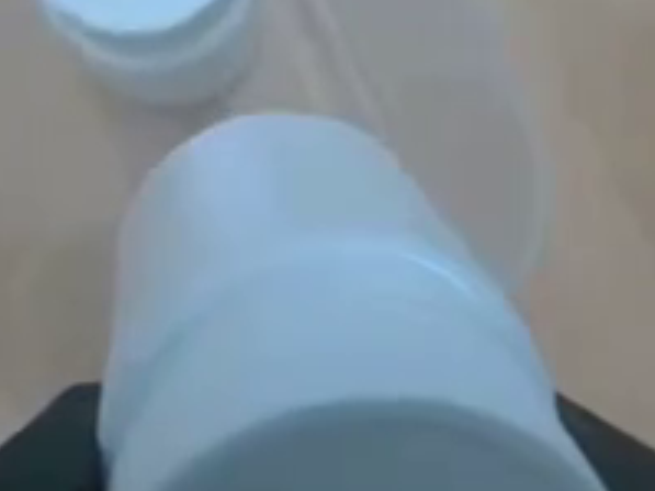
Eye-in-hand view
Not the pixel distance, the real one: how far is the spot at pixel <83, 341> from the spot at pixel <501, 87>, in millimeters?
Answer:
108 millimetres
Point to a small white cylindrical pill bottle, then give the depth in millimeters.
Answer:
<327, 469>, 71 millimetres
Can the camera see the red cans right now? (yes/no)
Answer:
no
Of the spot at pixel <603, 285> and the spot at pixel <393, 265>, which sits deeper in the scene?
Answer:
the spot at pixel <603, 285>
